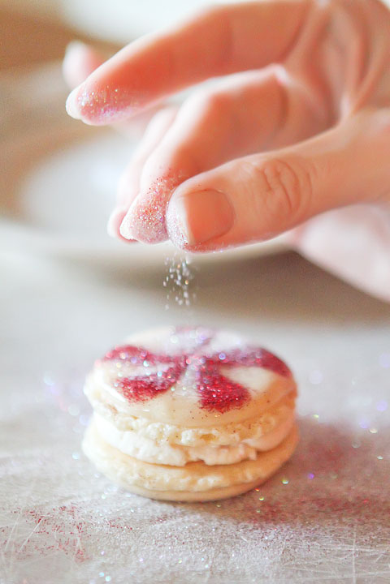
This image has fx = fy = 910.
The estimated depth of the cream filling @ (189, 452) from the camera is 18.7 cm.
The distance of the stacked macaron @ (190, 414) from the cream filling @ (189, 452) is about 0.9 cm.
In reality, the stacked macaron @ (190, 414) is 4.2 cm wide.
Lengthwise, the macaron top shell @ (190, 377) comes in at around 4.4 cm.
